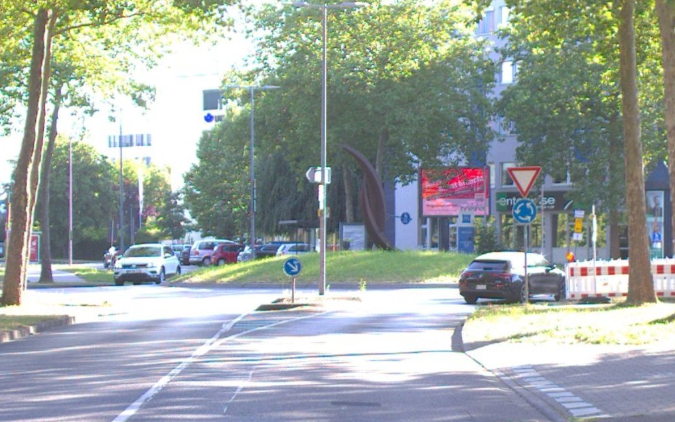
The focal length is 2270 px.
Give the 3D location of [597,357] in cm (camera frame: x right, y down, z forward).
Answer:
(338, 190, 2951)

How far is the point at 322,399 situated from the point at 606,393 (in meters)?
3.05

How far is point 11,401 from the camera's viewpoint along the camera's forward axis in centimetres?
2175

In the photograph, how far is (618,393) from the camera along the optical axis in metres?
23.3

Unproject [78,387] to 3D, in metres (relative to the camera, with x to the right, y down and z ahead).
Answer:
(-2.71, 1.83, 23.77)

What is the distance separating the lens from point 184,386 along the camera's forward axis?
2365 cm

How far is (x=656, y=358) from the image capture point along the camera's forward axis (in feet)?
96.1

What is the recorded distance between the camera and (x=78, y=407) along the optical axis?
20731 mm

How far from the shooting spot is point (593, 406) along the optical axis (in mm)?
21222

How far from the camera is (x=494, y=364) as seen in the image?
94.1 feet

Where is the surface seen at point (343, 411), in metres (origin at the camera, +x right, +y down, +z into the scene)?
(0.06, 1.83, 20.87)

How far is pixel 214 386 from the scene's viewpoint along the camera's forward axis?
78.0 ft

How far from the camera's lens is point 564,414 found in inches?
825
